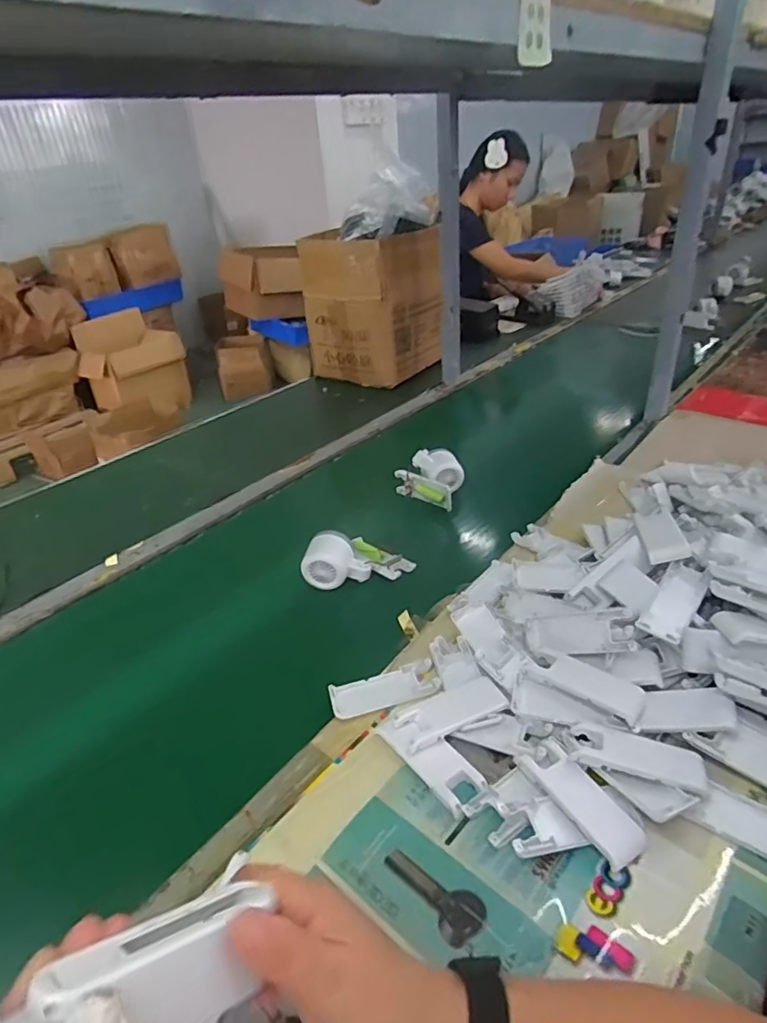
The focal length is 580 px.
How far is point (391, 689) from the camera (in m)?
0.555
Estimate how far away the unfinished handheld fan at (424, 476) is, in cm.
88.7
